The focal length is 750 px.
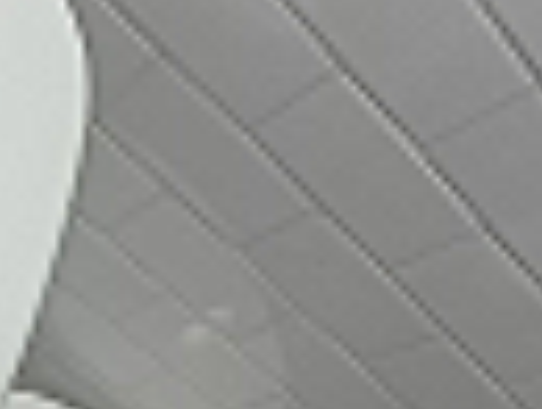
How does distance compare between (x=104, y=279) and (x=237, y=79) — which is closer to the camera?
(x=237, y=79)

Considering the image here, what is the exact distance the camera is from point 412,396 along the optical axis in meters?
0.662

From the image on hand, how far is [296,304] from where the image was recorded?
2.013 ft

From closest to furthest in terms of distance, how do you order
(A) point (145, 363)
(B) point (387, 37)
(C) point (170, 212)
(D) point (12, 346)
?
(D) point (12, 346) < (B) point (387, 37) < (C) point (170, 212) < (A) point (145, 363)

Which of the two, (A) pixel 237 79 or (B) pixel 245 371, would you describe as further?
(B) pixel 245 371

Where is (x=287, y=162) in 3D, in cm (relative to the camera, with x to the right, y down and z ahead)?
(0.9, -2.8, 52.9)

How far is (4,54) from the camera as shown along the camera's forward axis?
348mm

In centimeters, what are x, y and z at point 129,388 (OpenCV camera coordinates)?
(-14.2, 18.5, 73.1)

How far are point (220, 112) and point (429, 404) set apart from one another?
32.7 cm

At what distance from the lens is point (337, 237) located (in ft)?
1.846

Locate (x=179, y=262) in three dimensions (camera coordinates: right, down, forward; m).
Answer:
(-0.075, 0.047, 0.607)

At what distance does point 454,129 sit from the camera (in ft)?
1.620

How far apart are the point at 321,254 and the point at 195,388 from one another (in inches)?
8.75

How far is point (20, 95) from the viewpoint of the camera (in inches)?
13.69

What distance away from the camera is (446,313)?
591mm

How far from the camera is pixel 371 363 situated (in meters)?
0.643

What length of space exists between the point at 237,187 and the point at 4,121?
237mm

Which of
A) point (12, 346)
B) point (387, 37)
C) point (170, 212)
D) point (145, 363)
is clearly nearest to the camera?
point (12, 346)

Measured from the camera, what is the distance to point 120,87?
1.686 feet

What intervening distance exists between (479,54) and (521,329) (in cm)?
23.0

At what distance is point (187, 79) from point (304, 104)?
7.7cm

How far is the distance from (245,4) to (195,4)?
31mm

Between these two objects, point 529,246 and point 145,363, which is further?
point 145,363
